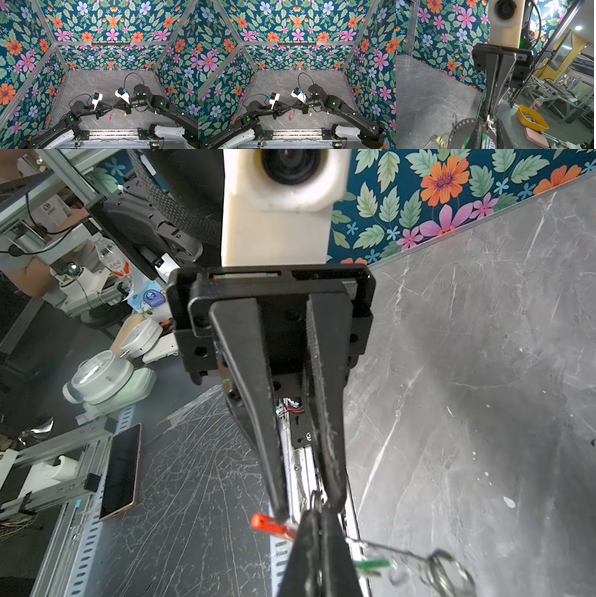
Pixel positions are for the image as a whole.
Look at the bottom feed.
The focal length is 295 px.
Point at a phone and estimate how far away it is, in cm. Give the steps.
Location: (121, 469)
Endpoints: (117, 513), (127, 428)
Size in pixels = √((127 - 117)² + (513 - 428)²) = 86 px
True size ≈ 16.1 cm
Depth = focal length × true size / size in pixels = 295 × 16.1 / 86 = 55.2 cm
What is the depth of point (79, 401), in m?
0.640
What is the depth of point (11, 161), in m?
1.027
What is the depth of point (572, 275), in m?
0.490
